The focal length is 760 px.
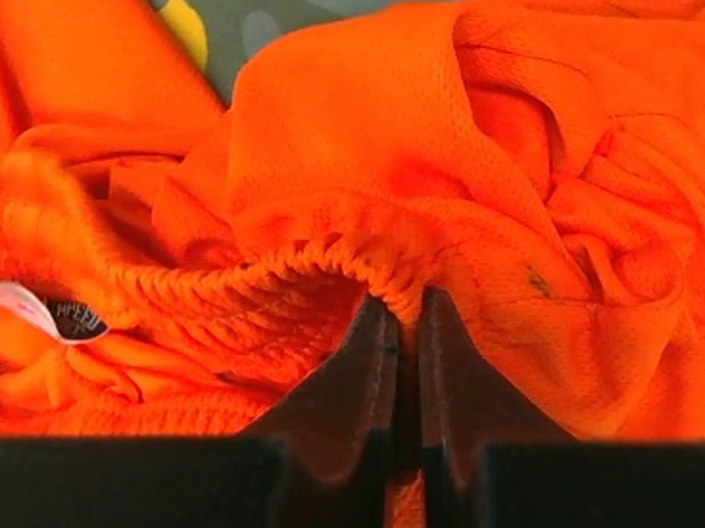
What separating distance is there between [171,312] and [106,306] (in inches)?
1.07

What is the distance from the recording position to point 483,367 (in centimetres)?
10.1

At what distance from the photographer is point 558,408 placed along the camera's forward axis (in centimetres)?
15.5

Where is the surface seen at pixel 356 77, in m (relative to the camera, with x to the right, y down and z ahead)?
(0.001, -0.044, 0.176)

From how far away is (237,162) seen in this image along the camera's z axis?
194mm

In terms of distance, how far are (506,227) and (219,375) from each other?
3.29 inches

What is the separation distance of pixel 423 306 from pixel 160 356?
9.3 centimetres

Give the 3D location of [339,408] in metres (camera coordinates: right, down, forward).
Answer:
(-0.001, 0.016, 0.088)

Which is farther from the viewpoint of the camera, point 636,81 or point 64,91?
point 64,91

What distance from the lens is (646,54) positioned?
189 millimetres

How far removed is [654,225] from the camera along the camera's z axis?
17.3cm

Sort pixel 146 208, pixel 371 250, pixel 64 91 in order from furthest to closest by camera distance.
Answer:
pixel 64 91, pixel 146 208, pixel 371 250

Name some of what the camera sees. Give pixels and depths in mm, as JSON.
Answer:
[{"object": "shorts", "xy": [611, 183], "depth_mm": 175}]

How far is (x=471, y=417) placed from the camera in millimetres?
84

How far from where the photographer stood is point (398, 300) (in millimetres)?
135

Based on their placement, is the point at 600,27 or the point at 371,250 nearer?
the point at 371,250

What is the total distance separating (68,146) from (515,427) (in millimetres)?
181

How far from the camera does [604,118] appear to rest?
17.2 centimetres
